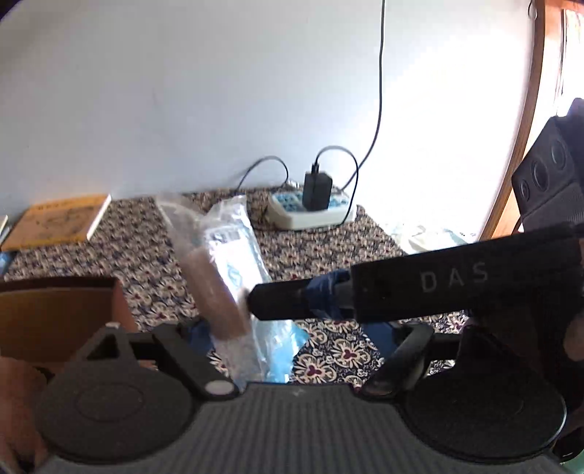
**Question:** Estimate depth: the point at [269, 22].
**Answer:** 43.4 centimetres

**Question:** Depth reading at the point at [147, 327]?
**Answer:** 27.1 centimetres

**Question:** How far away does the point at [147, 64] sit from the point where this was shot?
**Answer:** 39.7 centimetres

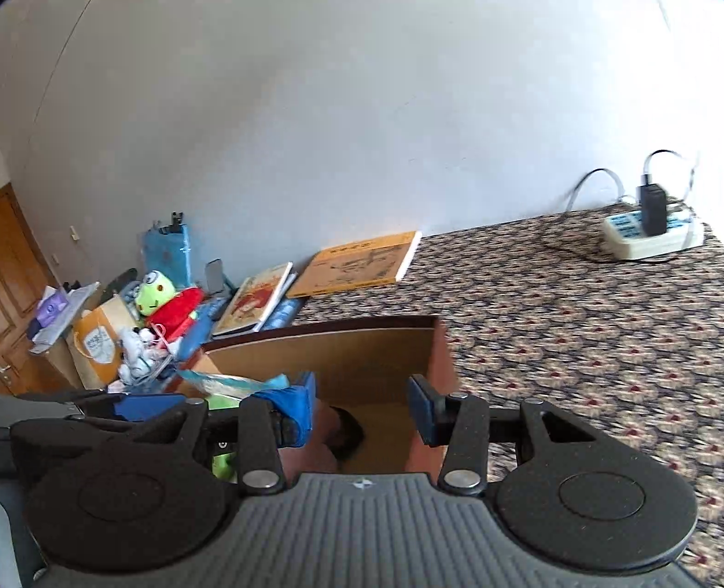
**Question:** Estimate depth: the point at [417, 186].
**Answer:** 65.4 centimetres

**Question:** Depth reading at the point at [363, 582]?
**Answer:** 3.4 centimetres

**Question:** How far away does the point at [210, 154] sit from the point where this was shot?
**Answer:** 76.1 centimetres

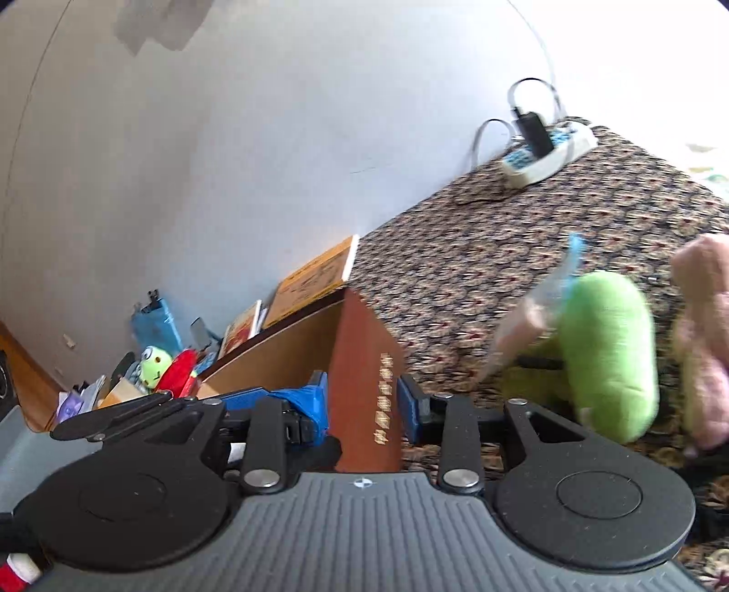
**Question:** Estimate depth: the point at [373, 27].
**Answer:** 50.3 centimetres

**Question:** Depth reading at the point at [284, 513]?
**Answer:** 4.7 centimetres

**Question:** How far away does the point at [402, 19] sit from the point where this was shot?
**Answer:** 48.7 centimetres

